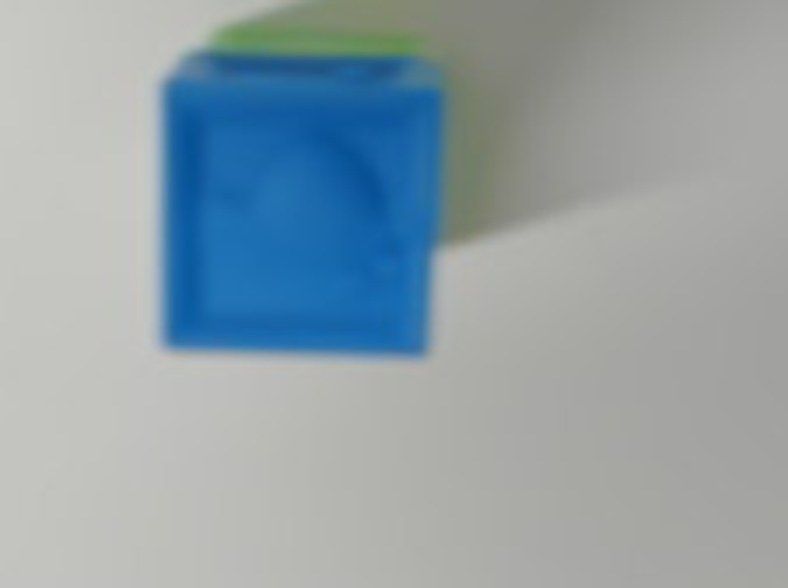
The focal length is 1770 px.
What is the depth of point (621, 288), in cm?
45.1
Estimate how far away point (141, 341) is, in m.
0.457
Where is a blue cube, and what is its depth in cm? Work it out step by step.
Position in the image: (306, 159)
Edge pixels: (167, 200), (440, 206)
Apparent size = sqrt((440 - 167)^2 + (206 - 200)^2) = 273 px
Real size: about 5.3 cm
Depth = focal length * real size / apparent size = 1770 * 5.3 / 273 = 34.4 cm
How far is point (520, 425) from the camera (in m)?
0.461
